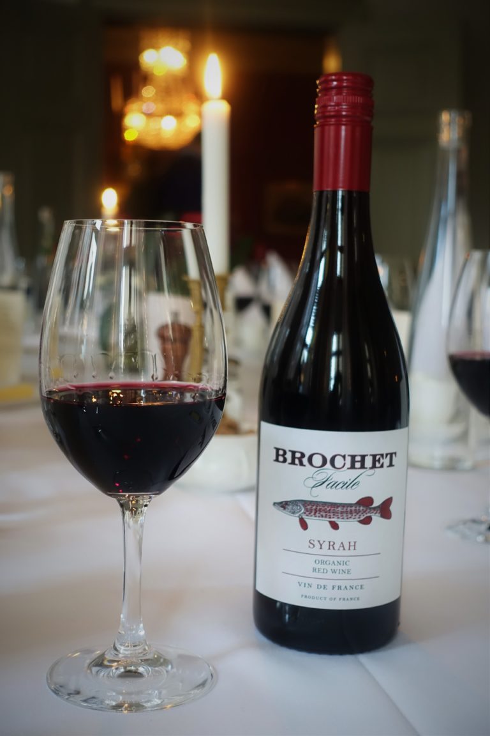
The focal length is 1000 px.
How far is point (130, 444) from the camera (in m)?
0.427
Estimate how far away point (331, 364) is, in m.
0.499
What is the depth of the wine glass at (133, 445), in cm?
47.0
